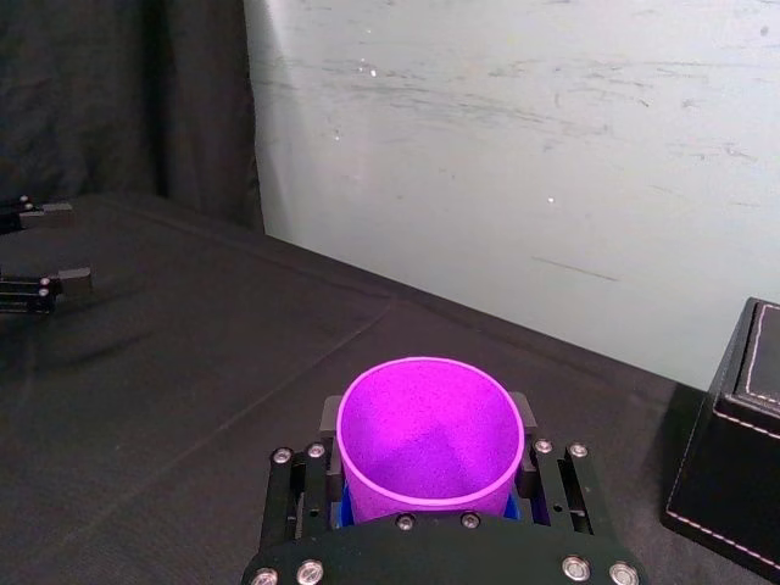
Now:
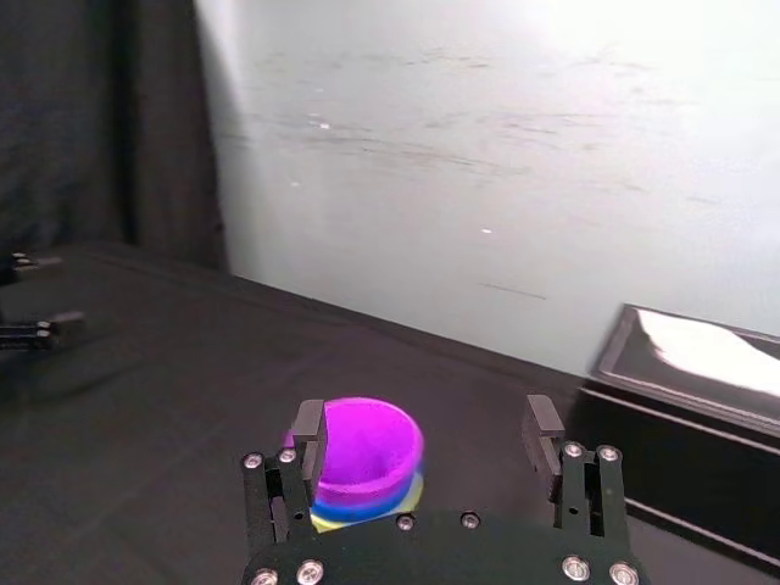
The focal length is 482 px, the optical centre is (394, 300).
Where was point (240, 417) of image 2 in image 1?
[269, 402]
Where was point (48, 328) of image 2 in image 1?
[47, 286]
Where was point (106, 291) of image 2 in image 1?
[131, 246]
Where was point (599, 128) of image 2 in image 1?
[704, 80]
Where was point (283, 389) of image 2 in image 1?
[319, 371]
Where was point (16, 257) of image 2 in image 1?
[22, 202]
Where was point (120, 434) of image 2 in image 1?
[132, 413]
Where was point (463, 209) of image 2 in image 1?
[526, 173]
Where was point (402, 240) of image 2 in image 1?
[453, 206]
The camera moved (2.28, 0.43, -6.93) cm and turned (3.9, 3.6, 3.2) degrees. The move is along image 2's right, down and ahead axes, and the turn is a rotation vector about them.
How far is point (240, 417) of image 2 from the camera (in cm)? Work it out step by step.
In image 1: (269, 402)
Lens distortion: small
Without the rotation = (269, 402) rotated by (-3.9, -3.6, -3.2) degrees = (241, 447)
Disparity in y = 447 - 417 = 30 px
Pixels from centre = 447 - 300 = 147 px
Depth = (focal length * move down - pixels from centre * move ahead) / disparity = (482 * 0.43 - 147 * (-6.93)) / 30 = (207.26 - (-1018.71)) / 30 = 1225.97 / 30 = 40.9 cm
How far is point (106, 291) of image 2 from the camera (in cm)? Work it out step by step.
In image 1: (131, 246)
Lens distortion: small
Without the rotation = (131, 246) rotated by (-3.9, -3.6, -3.2) degrees = (90, 294)
Disparity in x = 90 - 106 = -16 px
Pixels from centre = 90 - 394 = -304 px
Depth = (focal length * move right - pixels from centre * move ahead) / disparity = (482 * 2.28 - (-304) * (-6.93)) / (-16) = (1098.96 - 2106.72) / (-16) = -1007.76 / (-16) = 63.0 cm
